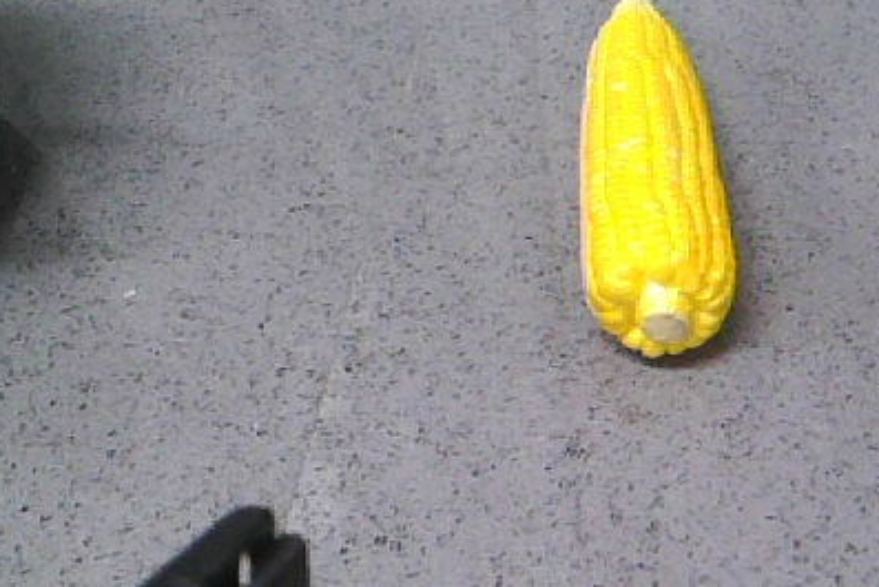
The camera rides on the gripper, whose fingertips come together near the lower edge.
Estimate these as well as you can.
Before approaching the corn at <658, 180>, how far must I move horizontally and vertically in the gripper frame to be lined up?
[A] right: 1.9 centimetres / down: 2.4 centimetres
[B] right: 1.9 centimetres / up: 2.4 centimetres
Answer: [A] right: 1.9 centimetres / down: 2.4 centimetres
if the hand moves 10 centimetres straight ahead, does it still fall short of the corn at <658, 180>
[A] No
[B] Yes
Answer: [B] Yes
